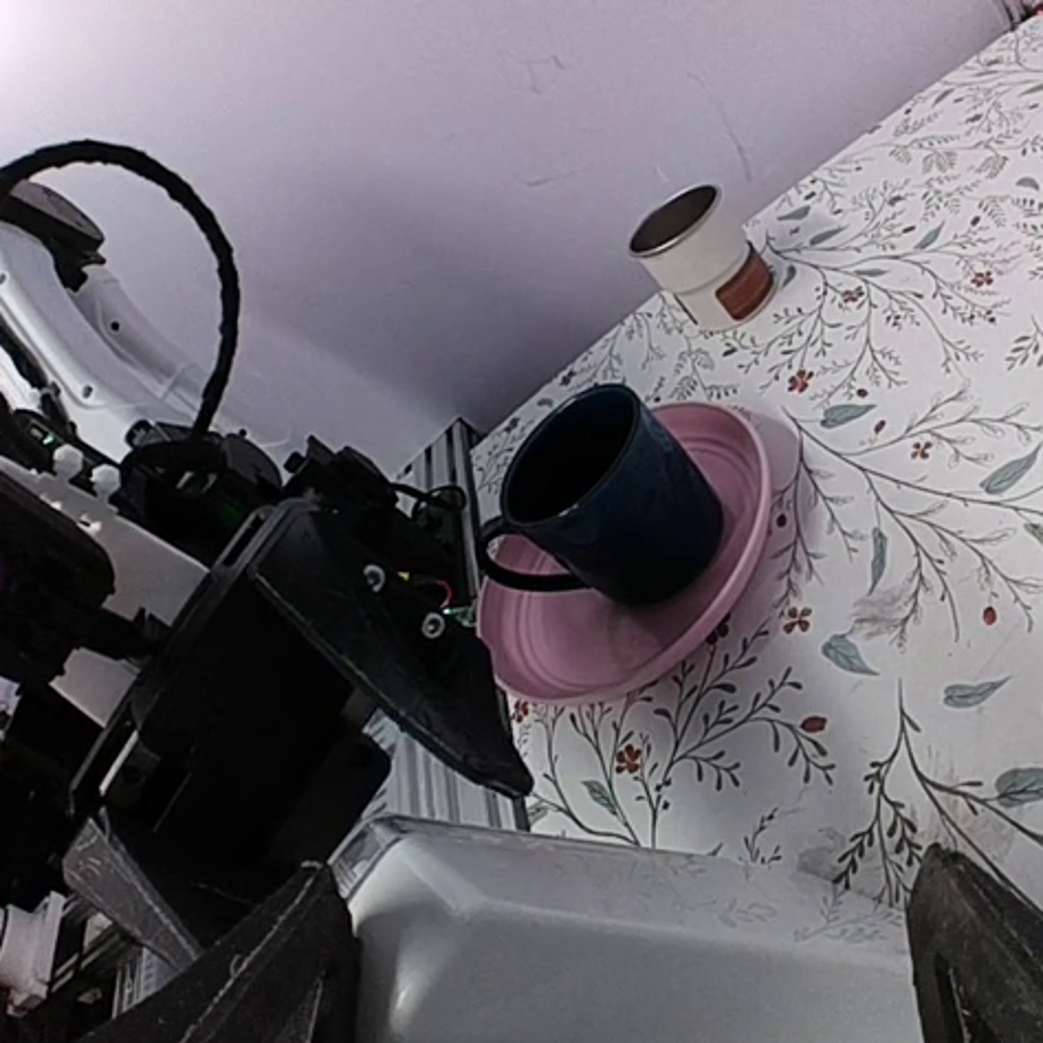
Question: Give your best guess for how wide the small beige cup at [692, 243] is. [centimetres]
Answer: 6.5 centimetres

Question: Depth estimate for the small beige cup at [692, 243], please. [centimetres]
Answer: 45.7 centimetres

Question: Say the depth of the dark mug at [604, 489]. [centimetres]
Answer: 33.1 centimetres

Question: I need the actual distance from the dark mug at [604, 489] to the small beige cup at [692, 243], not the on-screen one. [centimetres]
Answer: 21.4 centimetres

